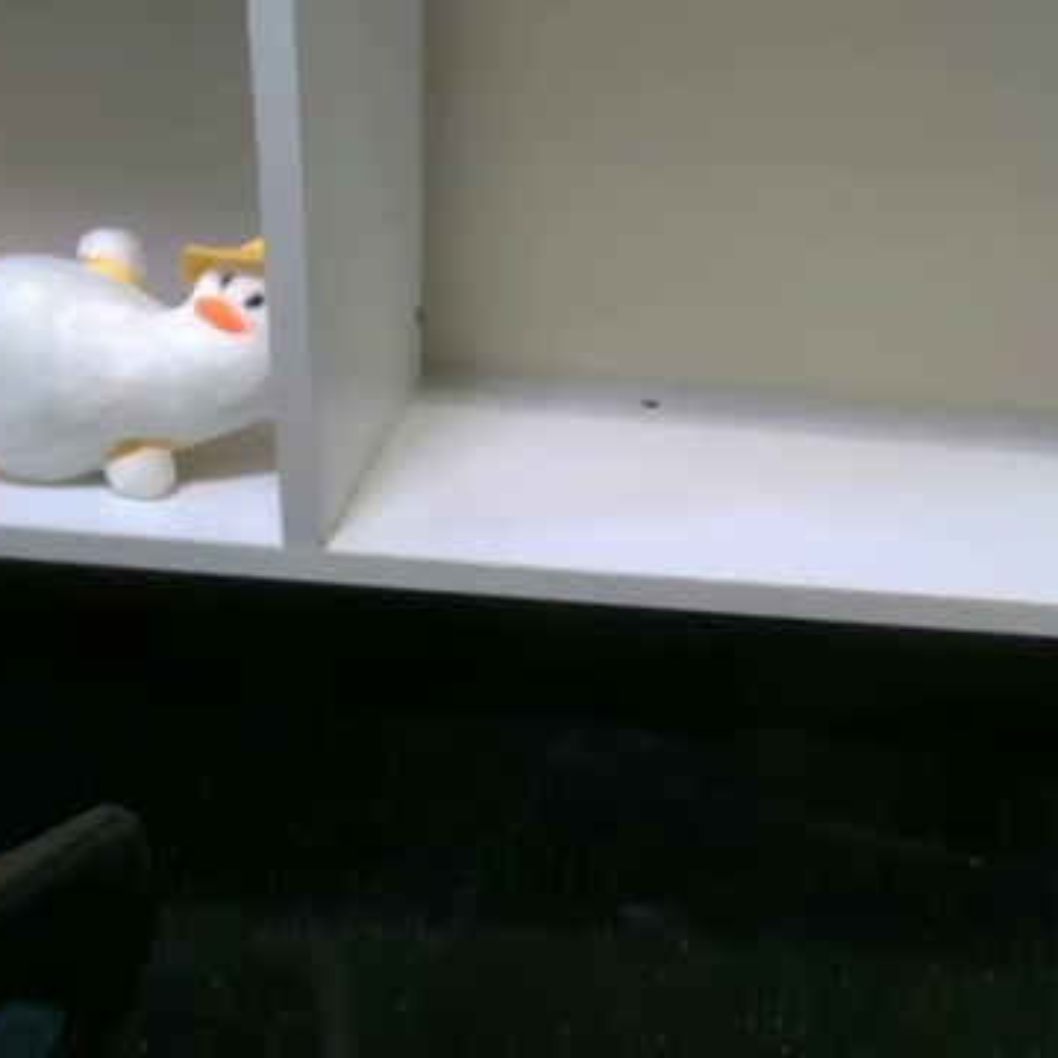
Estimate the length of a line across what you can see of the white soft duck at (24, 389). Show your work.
Physical size ≈ 8.3 cm
Edges: (18, 476), (35, 257)
Size in the image = √((35 − 18)² + (476 − 257)²) = 220 px
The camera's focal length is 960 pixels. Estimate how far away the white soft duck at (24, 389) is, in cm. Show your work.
Distance from the camera = focal length × physical size ÷ size in the image = 960 × 8.3 ÷ 220 = 36.2 cm
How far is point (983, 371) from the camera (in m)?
0.514
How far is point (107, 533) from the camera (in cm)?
34.6
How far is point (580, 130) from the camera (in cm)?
46.3
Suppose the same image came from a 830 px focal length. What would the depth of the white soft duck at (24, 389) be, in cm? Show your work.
Distance from the camera = focal length × physical size ÷ size in the image = 830 × 8.3 ÷ 220 = 31.3 cm
